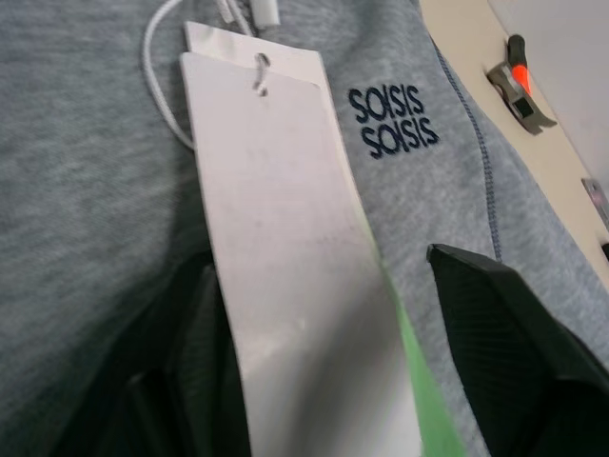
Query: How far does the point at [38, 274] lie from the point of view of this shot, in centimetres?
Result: 7
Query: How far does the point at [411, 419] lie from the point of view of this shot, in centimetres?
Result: 9
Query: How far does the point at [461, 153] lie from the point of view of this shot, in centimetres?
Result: 16
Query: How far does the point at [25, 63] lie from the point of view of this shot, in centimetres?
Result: 8
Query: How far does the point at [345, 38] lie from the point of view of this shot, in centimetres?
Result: 15
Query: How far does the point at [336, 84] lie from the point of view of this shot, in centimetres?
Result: 13
